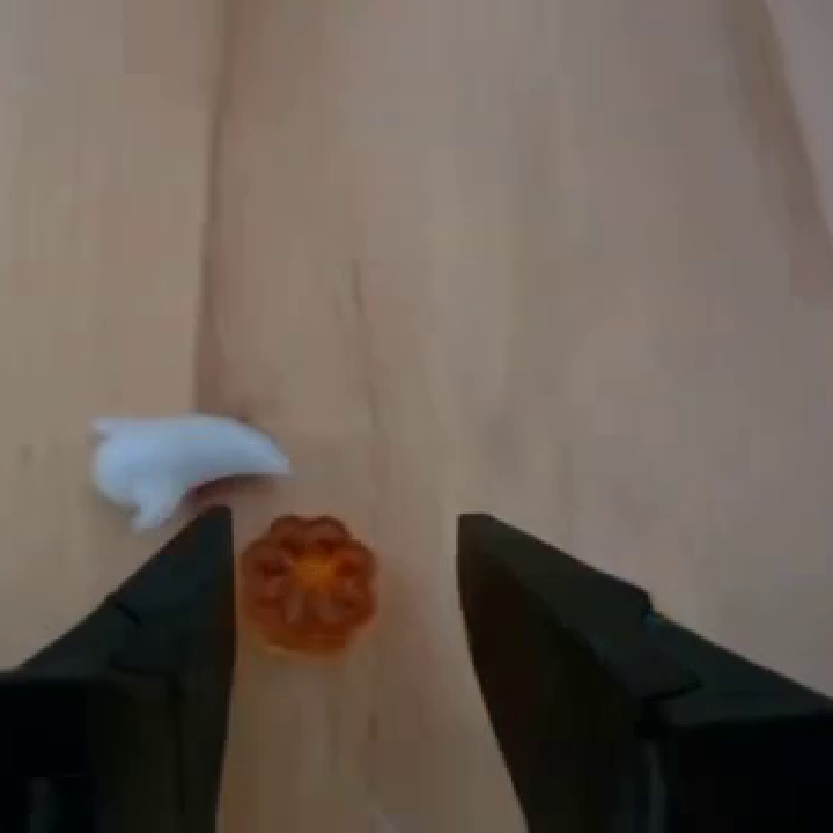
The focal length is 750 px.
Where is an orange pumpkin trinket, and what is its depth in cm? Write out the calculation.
Pixel: (308, 586)
Endpoints: (308, 517), (308, 653)
Apparent size = 653 - 517 = 136 px
Real size ≈ 2.3 cm
Depth = focal length × real size / apparent size = 750 × 2.3 / 136 = 12.7 cm
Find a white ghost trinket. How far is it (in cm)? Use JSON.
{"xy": [174, 463], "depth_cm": 12.9}
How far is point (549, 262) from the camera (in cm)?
16.0
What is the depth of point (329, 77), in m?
0.172
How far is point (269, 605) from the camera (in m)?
0.126
